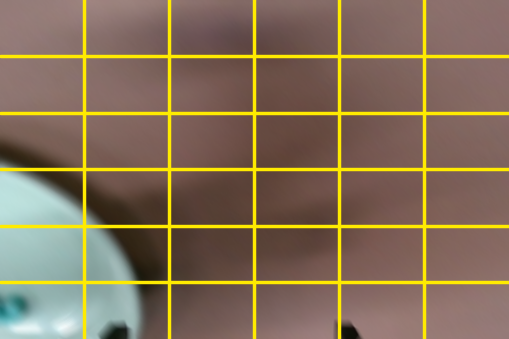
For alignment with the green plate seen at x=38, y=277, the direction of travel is left.
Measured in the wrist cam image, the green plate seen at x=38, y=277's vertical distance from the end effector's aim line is 6 millimetres up.
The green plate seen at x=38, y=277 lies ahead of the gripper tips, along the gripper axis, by 62 millimetres.
